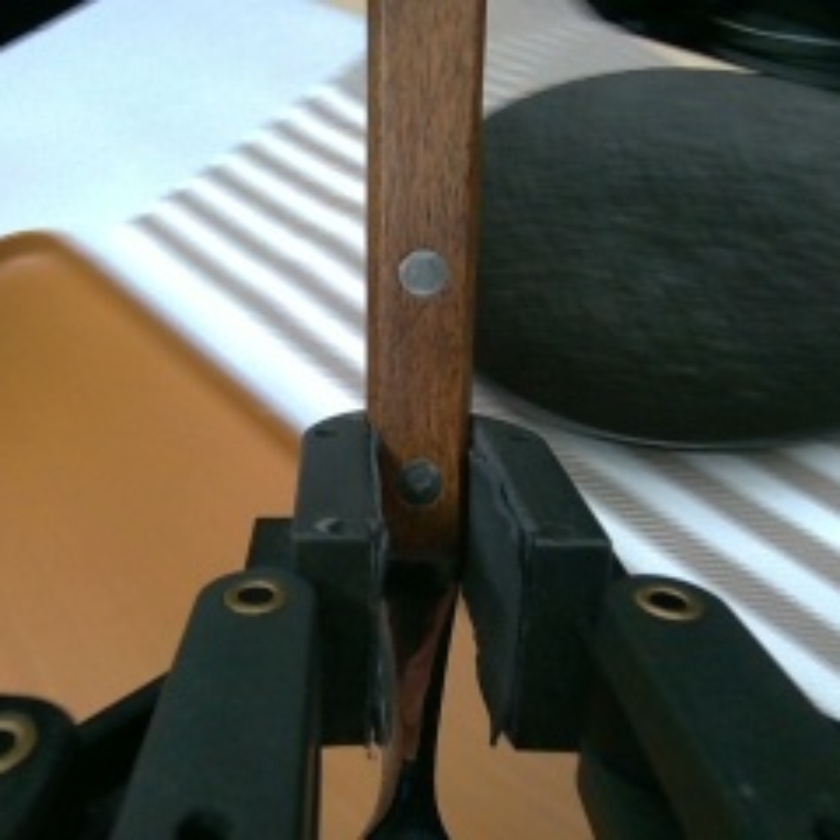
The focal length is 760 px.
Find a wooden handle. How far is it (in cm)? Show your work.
Location: (439, 365)
Edge pixels: (369, 278), (474, 278)
Apparent span = 474 - 369 = 105 px
Actual span ≈ 1.1 cm
Depth = focal length × actual span / apparent span = 760 × 1.1 / 105 = 8.0 cm
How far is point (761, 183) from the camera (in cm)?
30.9
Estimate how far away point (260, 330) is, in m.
0.319
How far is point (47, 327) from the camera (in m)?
0.335
